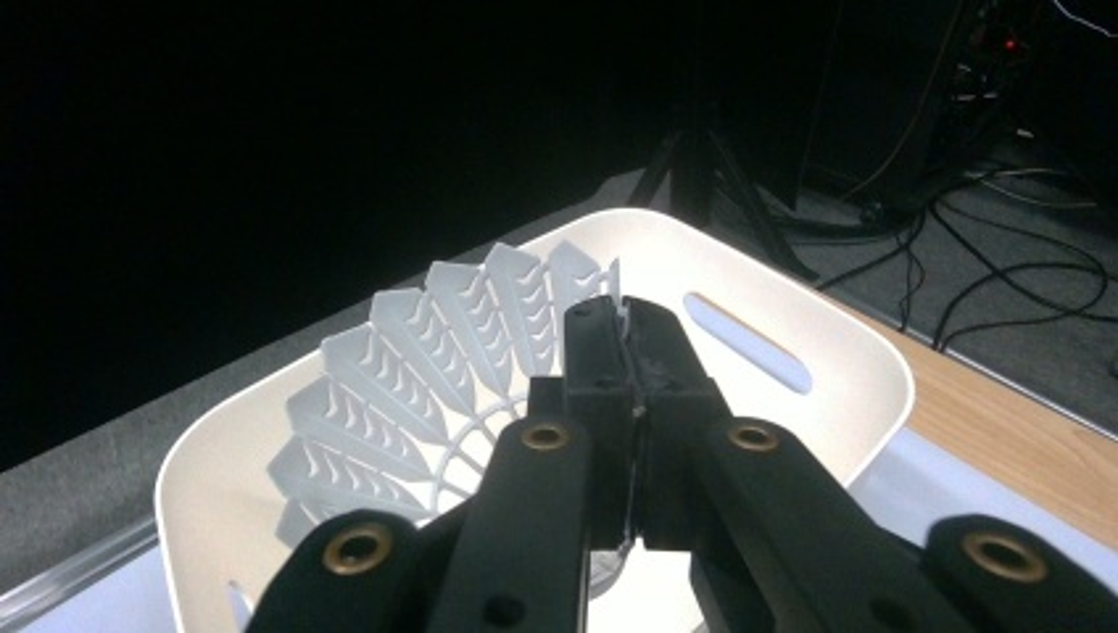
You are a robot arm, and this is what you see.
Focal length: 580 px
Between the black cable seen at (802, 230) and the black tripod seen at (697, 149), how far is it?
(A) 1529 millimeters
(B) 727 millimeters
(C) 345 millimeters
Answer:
(C)
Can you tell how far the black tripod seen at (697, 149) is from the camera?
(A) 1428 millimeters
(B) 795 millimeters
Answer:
(A)
